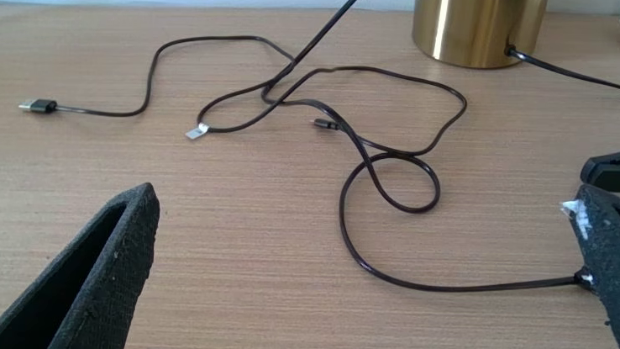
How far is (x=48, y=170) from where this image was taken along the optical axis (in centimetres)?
42.5

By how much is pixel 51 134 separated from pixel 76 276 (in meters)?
0.411

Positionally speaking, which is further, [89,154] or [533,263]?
[89,154]

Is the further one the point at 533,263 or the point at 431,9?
the point at 431,9

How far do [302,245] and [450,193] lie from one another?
11.9cm

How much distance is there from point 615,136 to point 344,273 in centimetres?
26.6

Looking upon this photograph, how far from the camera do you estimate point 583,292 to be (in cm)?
33.3

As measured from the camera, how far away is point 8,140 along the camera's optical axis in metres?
0.452

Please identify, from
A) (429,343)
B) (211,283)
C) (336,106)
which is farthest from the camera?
(336,106)

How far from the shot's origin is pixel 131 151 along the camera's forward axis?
440 millimetres

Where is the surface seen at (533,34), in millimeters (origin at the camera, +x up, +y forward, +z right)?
(129, 508, 207)

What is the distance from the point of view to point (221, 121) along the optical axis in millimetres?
467

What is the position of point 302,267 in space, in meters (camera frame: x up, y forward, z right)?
(-0.061, 0.351, -0.004)

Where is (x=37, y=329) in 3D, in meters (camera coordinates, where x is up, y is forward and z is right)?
(-0.023, 0.080, -0.041)

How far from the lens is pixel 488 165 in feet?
1.381

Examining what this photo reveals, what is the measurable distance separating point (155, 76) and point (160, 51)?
42 millimetres

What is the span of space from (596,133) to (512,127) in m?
0.068

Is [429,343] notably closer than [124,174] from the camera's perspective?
Yes

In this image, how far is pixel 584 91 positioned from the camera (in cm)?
48.9

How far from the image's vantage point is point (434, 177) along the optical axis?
1.315 ft

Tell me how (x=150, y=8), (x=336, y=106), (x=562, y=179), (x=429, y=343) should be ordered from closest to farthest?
(x=429, y=343), (x=562, y=179), (x=336, y=106), (x=150, y=8)

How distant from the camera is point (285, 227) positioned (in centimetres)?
37.7

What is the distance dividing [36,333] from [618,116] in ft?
1.627
